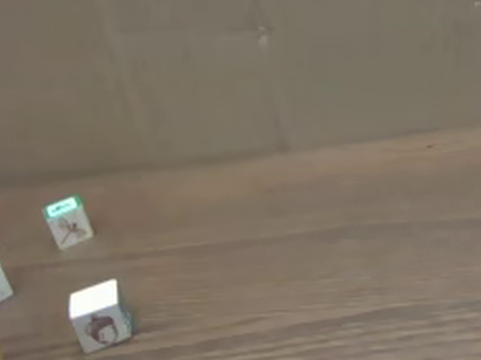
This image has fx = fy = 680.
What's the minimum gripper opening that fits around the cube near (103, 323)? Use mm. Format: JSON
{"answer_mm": 33}
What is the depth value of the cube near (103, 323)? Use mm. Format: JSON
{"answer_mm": 421}
